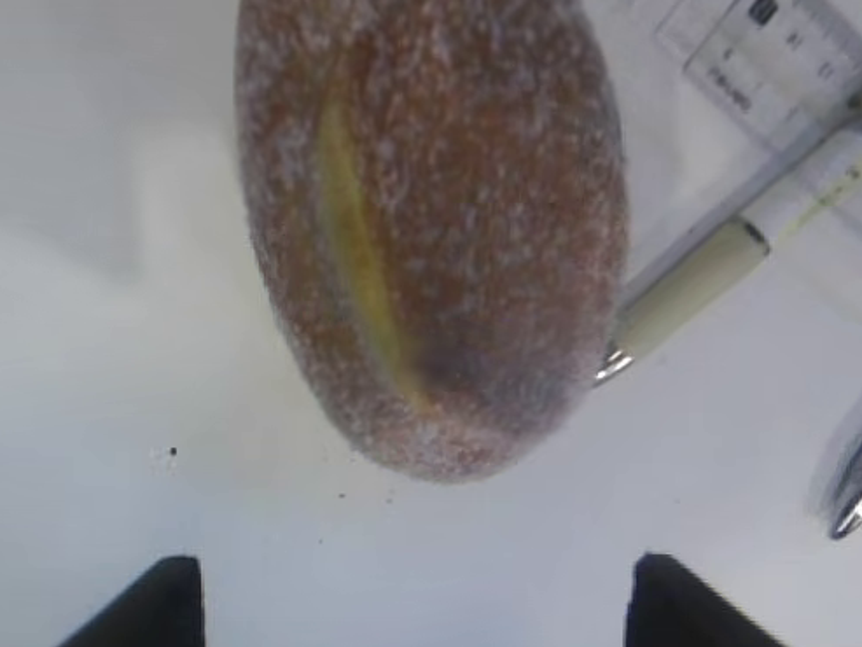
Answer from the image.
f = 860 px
How far must the jaws travel forward to reach the level of the bread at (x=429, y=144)? Use metres. A rough figure will do.
Around 0.02 m
vertical offset, wrist-cam image, gripper line to the bread
Use metres. A rough figure will do.
Up 0.06 m
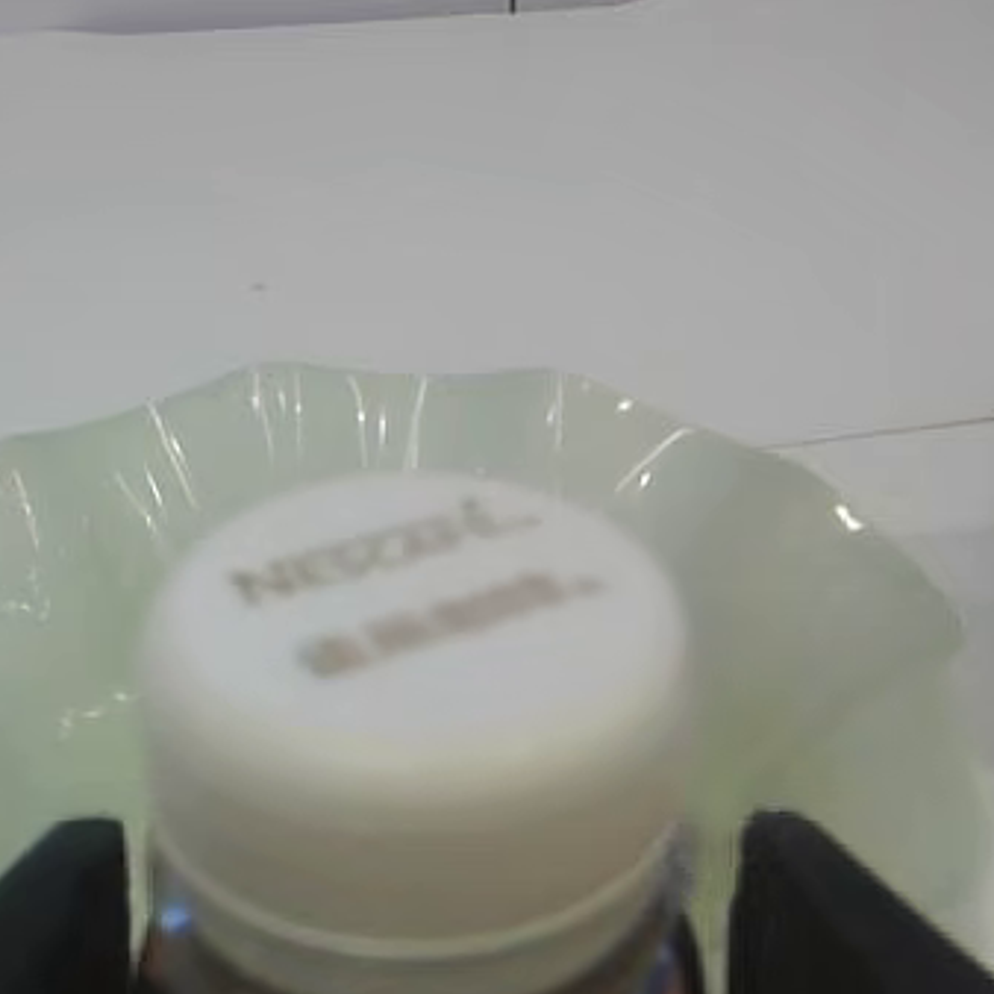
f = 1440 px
vertical offset, wrist-cam image, gripper line to the white cap
Use metres. A rough figure will do.
Up 0.03 m
